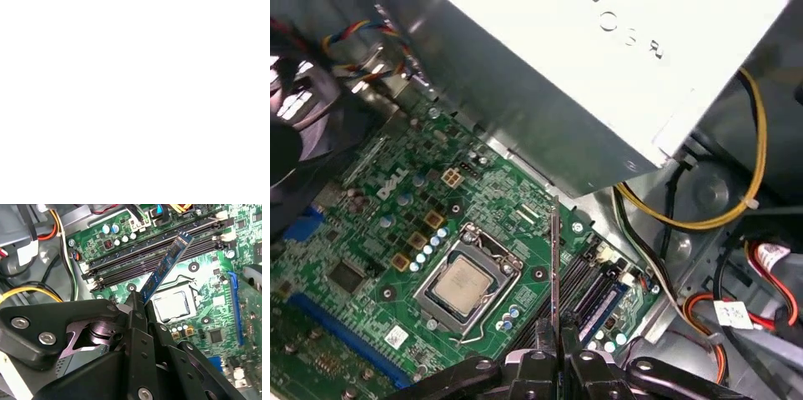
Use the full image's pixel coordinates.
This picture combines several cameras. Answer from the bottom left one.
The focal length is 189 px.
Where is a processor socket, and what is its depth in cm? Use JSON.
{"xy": [171, 305], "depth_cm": 23.3}
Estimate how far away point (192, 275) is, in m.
0.22
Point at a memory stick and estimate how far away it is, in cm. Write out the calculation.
Pixel: (166, 263)
Endpoints: (142, 297), (188, 233)
Size in the image = sqrt((188 - 142)^2 + (297 - 233)^2) = 79 px
Actual size ≈ 6.0 cm
Distance = focal length * actual size / size in the image = 189 * 6.0 / 79 = 14.4 cm
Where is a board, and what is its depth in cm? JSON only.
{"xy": [206, 298], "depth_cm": 22.9}
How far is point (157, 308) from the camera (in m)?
0.24
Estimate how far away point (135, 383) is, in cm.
6.8
